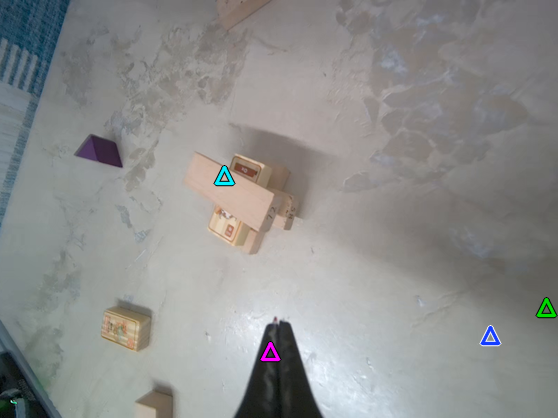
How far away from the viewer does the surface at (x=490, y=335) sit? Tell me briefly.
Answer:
142 millimeters or so.
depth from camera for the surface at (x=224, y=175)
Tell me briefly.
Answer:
162 millimeters or so.
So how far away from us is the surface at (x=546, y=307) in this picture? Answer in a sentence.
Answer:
I'd say 134 millimeters.
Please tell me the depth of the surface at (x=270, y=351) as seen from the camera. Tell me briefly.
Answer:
77 millimeters from the camera.
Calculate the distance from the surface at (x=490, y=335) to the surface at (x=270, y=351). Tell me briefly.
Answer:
roughly 147 millimeters
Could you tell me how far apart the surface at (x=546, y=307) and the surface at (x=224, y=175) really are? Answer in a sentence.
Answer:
The distance is about 204 millimeters.
